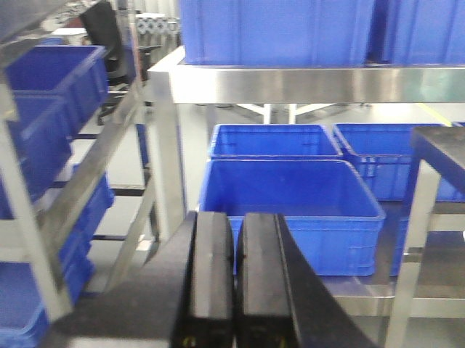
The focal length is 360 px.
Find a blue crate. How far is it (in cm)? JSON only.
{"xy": [288, 32], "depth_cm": 62.2}
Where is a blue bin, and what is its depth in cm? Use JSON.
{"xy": [235, 141], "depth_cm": 139.4}
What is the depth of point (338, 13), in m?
0.603
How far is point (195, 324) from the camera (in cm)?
7.4
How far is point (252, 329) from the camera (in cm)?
7.1
